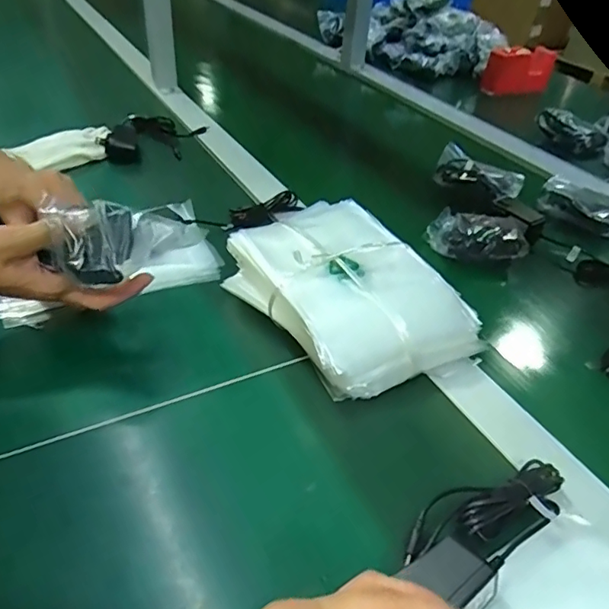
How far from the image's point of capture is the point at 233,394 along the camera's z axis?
1.515ft

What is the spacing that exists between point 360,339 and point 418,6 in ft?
3.684

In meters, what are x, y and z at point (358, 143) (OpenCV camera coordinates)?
(0.147, -0.442, 1.497)

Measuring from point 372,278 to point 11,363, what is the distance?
34.2 cm

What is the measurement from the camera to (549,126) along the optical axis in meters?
0.959

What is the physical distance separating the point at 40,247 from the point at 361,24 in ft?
3.424

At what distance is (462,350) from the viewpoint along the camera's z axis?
0.496 m

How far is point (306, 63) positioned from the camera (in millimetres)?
1533

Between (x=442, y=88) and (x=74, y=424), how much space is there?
1.141m

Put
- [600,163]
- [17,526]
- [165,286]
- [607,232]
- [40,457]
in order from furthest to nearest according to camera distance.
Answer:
[600,163] → [607,232] → [165,286] → [40,457] → [17,526]

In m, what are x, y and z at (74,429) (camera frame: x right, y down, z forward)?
(-0.186, 0.101, 0.414)

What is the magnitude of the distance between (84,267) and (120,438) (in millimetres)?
141

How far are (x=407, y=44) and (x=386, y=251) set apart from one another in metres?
0.941

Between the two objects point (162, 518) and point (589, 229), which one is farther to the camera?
point (589, 229)

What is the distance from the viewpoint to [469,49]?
4.072ft

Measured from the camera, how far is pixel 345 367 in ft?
1.449

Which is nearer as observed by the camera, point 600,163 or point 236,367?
point 236,367

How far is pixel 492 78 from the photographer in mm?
1162

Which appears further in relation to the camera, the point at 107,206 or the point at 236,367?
the point at 236,367

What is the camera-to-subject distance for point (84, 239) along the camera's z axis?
419 millimetres

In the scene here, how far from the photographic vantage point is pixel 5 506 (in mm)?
363

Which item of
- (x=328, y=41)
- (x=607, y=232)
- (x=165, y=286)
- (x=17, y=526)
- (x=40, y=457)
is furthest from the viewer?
(x=328, y=41)

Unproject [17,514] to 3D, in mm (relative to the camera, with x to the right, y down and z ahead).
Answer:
(-203, 149, 359)
